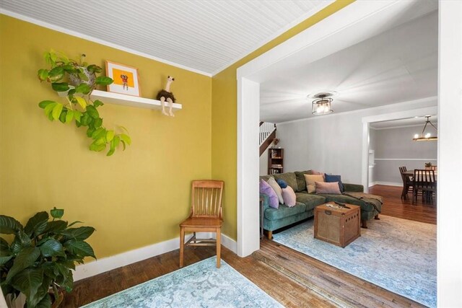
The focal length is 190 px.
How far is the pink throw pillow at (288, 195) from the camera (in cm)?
322.1
